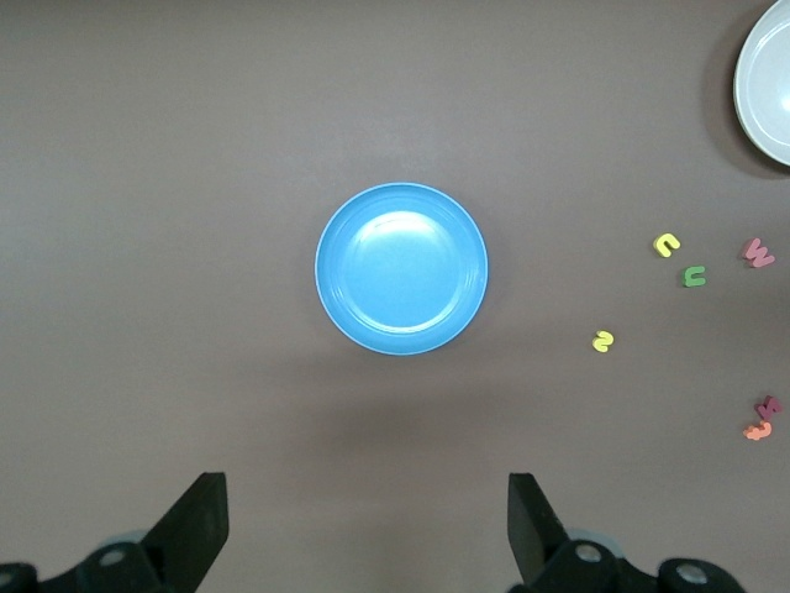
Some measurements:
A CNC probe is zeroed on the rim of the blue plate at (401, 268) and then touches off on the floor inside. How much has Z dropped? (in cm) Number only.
1.8

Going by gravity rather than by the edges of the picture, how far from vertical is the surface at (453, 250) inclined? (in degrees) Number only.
81

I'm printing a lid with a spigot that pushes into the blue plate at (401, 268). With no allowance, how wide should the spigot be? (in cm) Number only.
18.5

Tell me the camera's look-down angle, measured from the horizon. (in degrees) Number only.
83

